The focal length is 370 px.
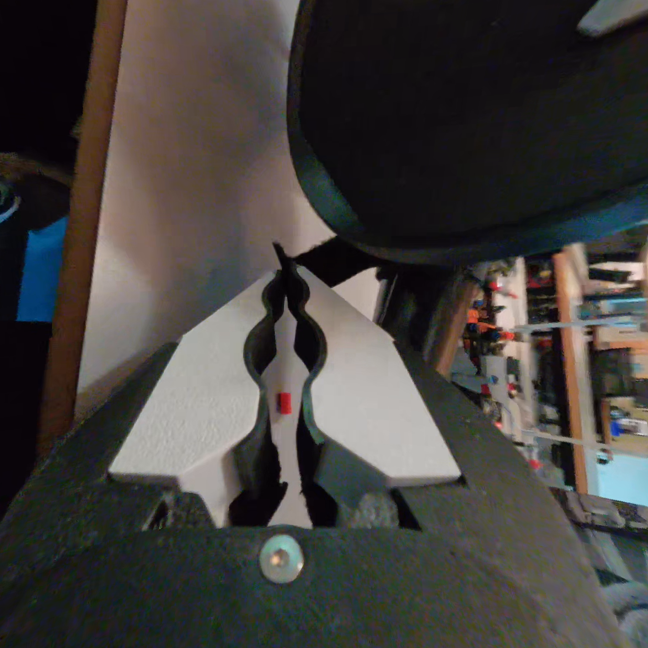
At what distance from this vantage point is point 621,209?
83 millimetres

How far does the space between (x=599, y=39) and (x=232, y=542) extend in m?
0.133

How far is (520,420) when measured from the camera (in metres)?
0.597

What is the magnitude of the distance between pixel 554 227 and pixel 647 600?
0.609 m

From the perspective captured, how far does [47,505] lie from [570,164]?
12.2 cm

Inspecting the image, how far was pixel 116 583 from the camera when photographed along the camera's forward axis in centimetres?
4.6

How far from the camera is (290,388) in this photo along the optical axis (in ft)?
0.594

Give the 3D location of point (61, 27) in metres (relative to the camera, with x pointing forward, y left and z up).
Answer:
(0.209, 0.169, 0.191)

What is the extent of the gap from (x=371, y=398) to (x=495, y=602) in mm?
38

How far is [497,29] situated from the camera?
0.094 meters

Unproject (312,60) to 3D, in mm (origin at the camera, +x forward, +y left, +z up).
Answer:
(102, 4, 76)

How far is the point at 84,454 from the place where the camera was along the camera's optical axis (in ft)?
0.208

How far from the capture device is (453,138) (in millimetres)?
96

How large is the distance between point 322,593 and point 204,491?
0.028 meters

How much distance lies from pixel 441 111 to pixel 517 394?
0.367 metres

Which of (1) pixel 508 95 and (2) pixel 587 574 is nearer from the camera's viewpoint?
(2) pixel 587 574

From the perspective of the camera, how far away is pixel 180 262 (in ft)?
0.437

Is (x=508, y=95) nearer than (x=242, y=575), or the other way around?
(x=242, y=575)

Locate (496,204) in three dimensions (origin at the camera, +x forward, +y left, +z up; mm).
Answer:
(93, -41, 29)

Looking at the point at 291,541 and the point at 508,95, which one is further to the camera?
the point at 508,95

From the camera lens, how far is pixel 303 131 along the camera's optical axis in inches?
4.26
